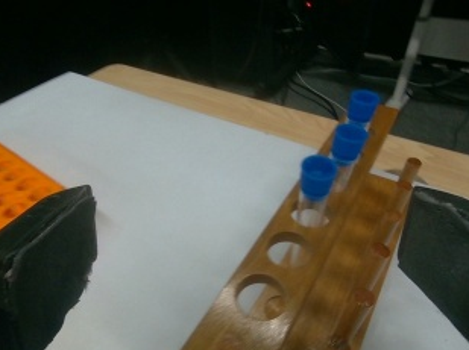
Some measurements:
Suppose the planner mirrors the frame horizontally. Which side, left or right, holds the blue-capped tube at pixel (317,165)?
left
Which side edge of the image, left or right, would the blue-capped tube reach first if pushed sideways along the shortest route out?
right
